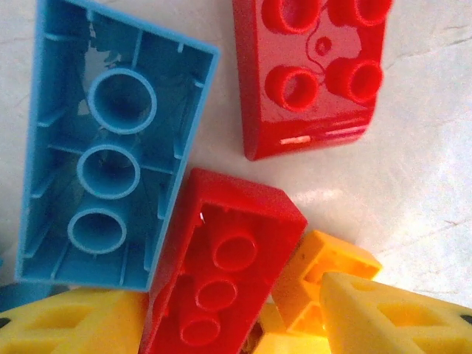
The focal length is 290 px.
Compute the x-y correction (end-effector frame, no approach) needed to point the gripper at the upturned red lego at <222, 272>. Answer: left: 0.4 centimeters and up: 1.0 centimeters
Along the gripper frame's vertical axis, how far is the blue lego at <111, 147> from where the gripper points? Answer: up: 5.0 centimeters
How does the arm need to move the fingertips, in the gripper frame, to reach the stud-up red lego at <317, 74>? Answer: right: 1.9 centimeters, up: 6.5 centimeters and forward: 0.2 centimeters
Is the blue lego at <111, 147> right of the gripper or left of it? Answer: left
